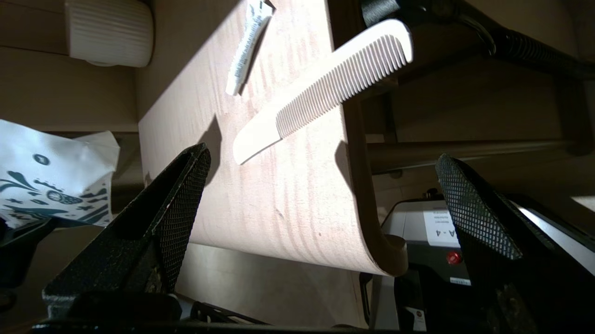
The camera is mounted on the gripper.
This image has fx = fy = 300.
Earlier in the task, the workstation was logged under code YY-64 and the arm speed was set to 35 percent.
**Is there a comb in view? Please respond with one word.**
Yes

**Depth to pixel 554,112, please. I need it in cm. Tell me briefly.**
The photo places pixel 554,112 at a depth of 64.3 centimetres.

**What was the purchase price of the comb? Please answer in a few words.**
The photo cannot show that.

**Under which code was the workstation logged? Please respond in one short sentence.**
The workstation was logged under code YY-64.

**In this image, which is closer: pixel 266,138 or the comb at 325,88? Use a full sentence.**
Weighing pixel 266,138 against the comb at 325,88 for camera distance, the nearer is the comb at 325,88.

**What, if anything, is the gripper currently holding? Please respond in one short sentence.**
The gripper is not holding anything.

